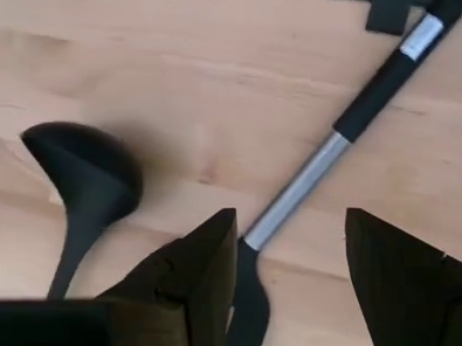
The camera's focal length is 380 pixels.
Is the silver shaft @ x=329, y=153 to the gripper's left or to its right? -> That's right.
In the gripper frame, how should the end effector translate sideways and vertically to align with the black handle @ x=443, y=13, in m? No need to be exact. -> The gripper should go 0.11 meters right and 0.06 meters up.
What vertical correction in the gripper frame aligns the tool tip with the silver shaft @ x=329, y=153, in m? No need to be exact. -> You'd move 0.03 meters down.
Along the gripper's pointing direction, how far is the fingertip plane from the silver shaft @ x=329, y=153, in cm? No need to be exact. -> 16 centimeters in the pointing direction.
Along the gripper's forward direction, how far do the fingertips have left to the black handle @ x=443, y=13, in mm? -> 168 millimeters or so.
